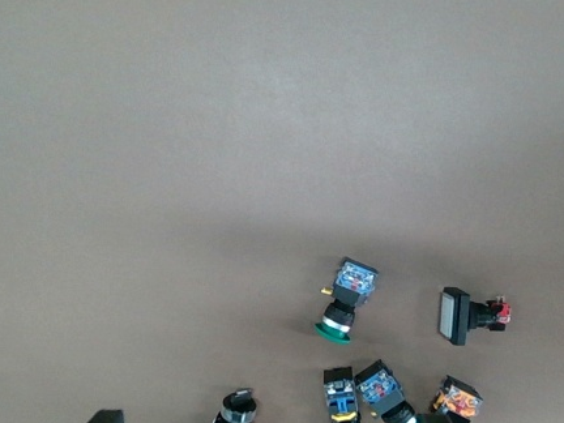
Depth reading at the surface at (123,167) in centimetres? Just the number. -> 50.5
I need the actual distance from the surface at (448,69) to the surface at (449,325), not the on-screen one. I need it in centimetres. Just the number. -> 24.1
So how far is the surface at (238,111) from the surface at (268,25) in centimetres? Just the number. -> 8.4
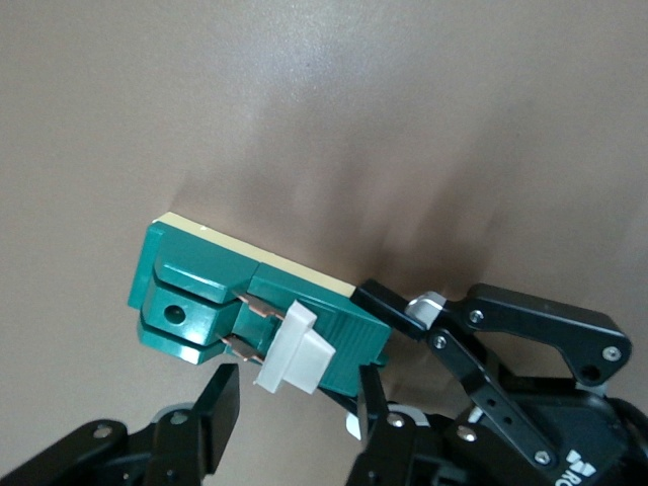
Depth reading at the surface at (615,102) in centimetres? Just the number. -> 16.4
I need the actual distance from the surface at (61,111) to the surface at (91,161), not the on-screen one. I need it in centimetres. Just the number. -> 2.5
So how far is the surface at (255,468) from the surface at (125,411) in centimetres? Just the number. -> 8.6
